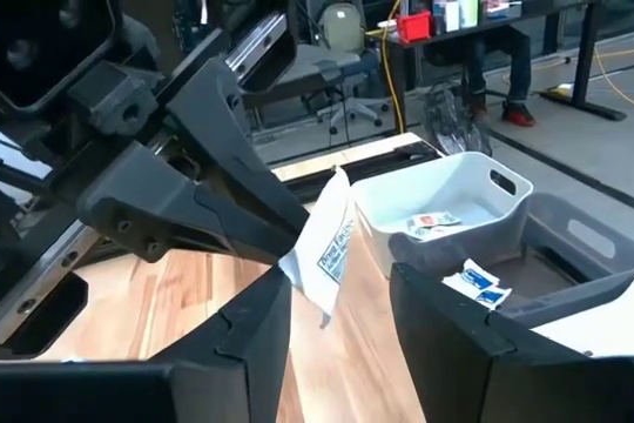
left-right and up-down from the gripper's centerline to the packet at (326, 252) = 0.005 meters left, 0.004 meters up
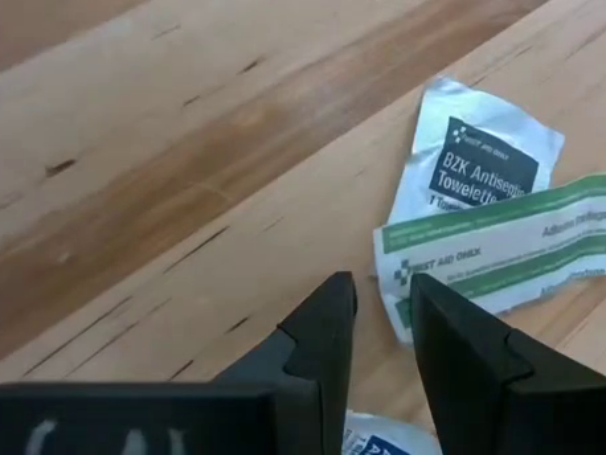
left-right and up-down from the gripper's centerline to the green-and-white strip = 0.038 meters right, 0.002 meters up
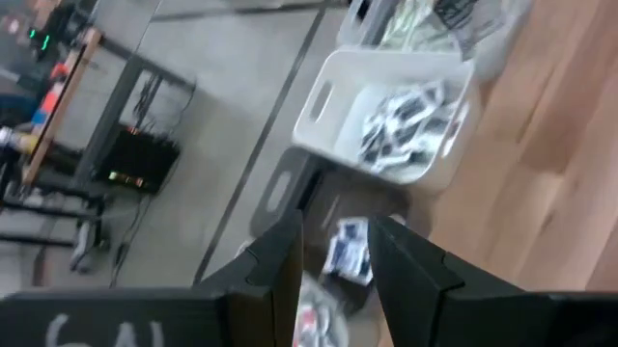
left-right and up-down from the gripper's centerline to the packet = 0.037 meters right, 0.164 meters down
